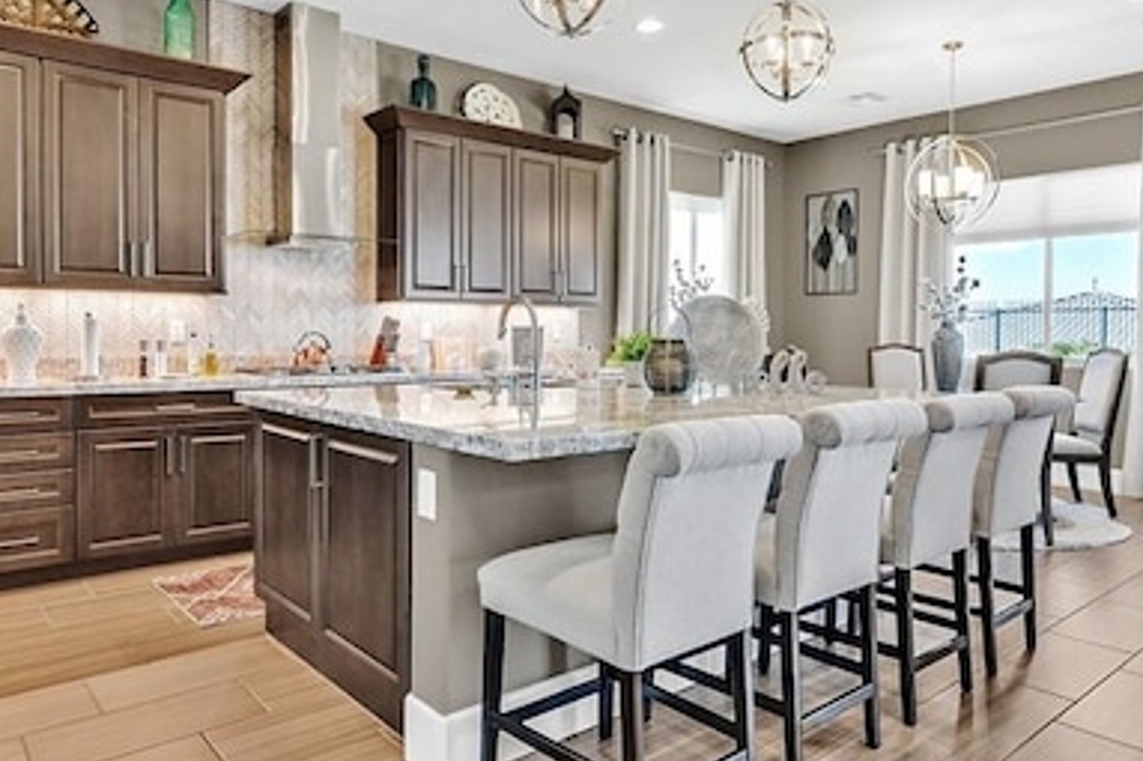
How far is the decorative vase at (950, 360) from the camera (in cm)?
481.2
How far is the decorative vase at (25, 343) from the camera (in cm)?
419.1
